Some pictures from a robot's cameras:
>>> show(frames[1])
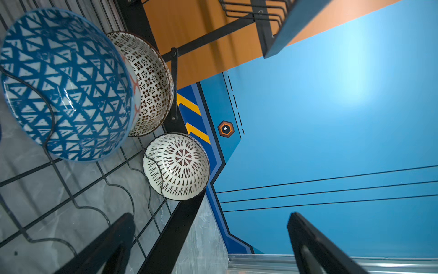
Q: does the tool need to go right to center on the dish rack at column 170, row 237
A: no
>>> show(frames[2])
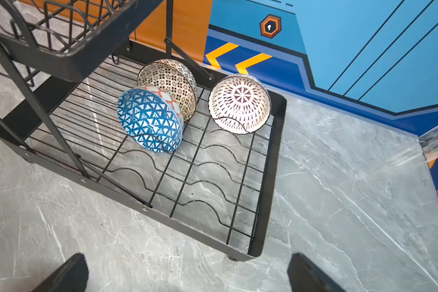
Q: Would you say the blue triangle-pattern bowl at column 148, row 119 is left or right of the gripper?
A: left
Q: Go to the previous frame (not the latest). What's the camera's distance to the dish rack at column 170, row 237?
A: approximately 24.1 cm
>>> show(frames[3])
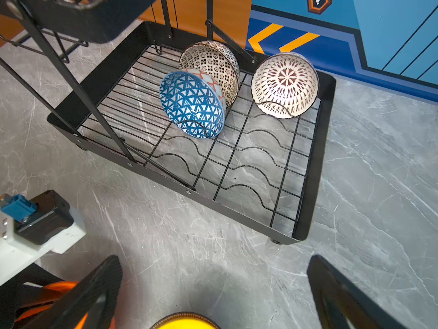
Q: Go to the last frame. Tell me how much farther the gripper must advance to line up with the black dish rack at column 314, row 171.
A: approximately 18.6 cm
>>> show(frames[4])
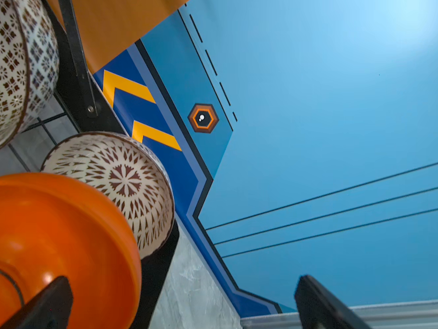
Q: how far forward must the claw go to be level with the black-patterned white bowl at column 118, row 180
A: approximately 13.3 cm
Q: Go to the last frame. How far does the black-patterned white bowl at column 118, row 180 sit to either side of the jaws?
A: 7.3 cm left
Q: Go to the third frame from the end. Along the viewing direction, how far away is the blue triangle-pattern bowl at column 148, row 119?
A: approximately 31.3 cm
